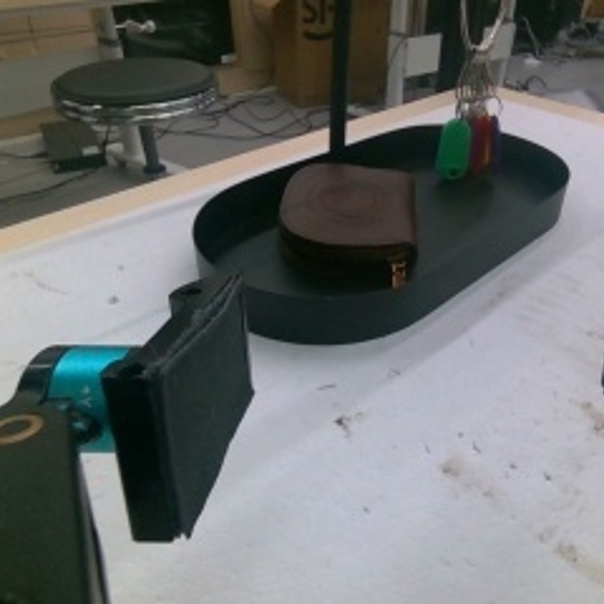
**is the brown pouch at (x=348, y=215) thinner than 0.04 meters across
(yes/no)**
no

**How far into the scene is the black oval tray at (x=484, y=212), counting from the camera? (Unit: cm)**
40.7 centimeters.

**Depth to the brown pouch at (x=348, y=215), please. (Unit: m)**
It's 0.336 meters away.

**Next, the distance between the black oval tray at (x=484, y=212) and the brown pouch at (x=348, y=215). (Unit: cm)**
Straight line: 12.1 centimeters.

